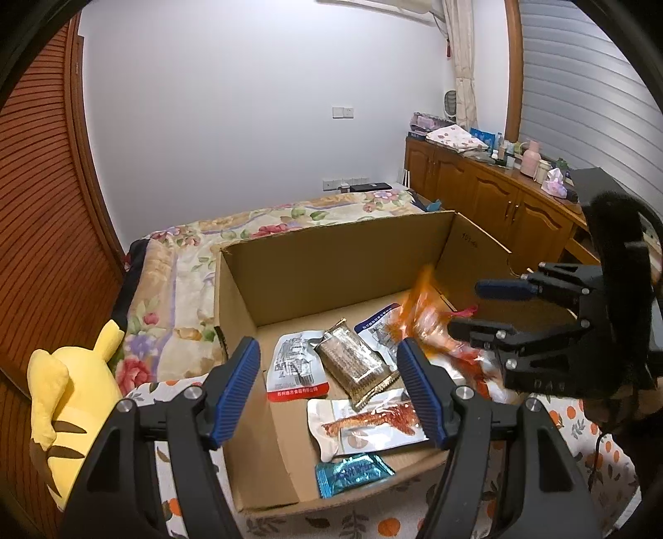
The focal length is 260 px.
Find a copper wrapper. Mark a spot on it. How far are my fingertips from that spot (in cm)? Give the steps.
Where the fingertips would meet: pixel (329, 341), depth ≈ 13.1 cm
Copper wrapper: pixel (362, 373), depth ≈ 24.3 cm
Ahead = object depth − fingertip depth = 24.3 − 13.1 = 11.2 cm
Right of the fingertips ≈ 3.4 cm
Down from the fingertips ≈ 6.4 cm
Total distance = √(ahead² + right² + down²) = √(11.2² + 3.4² + 6.4²) = 13.3 cm
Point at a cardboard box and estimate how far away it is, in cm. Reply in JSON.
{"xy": [302, 279], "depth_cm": 29.6}
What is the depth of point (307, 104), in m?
1.519
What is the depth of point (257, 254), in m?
0.259
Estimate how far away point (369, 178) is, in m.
2.063
